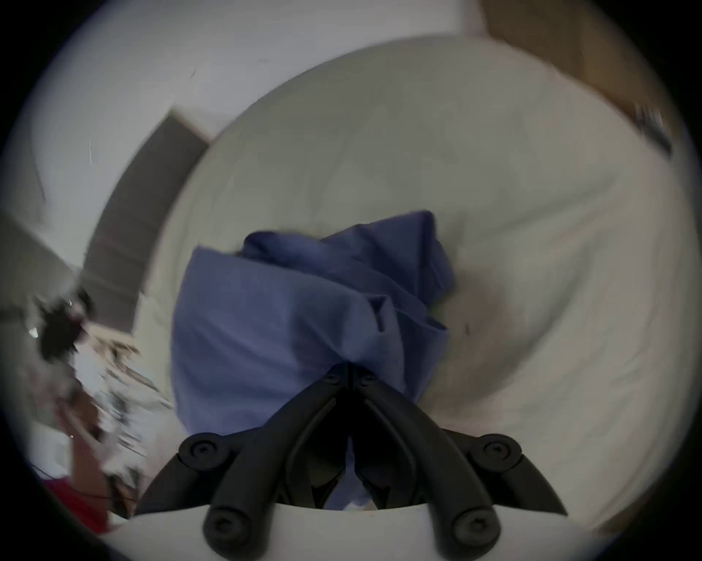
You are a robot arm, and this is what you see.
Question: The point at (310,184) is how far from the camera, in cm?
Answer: 17.6 centimeters

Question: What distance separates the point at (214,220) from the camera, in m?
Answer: 0.269 meters

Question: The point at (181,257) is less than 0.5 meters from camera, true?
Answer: yes

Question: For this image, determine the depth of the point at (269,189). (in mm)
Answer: 207 millimeters

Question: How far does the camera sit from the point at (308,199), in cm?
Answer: 17.2 centimeters

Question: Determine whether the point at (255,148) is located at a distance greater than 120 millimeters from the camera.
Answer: yes

